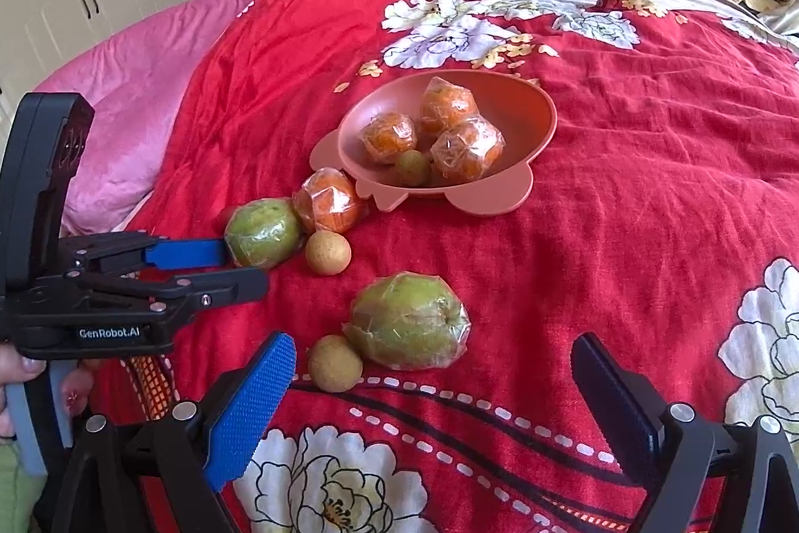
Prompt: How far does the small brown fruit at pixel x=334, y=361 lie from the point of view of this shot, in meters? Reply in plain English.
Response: The distance from the camera to the small brown fruit at pixel x=334, y=361 is 0.146m.

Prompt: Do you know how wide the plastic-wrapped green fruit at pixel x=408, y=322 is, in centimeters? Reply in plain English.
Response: The real-world width of the plastic-wrapped green fruit at pixel x=408, y=322 is close to 5.0cm.

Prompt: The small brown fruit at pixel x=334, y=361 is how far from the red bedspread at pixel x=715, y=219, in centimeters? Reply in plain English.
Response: distance from the red bedspread at pixel x=715, y=219 to the small brown fruit at pixel x=334, y=361 is roughly 19.5cm

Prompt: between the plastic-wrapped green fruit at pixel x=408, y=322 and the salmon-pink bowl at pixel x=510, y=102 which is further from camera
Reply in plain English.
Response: Of the plastic-wrapped green fruit at pixel x=408, y=322 and the salmon-pink bowl at pixel x=510, y=102, the camera is farther from the salmon-pink bowl.

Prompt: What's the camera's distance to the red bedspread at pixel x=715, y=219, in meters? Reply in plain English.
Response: The camera is separated from the red bedspread at pixel x=715, y=219 by 0.140m.

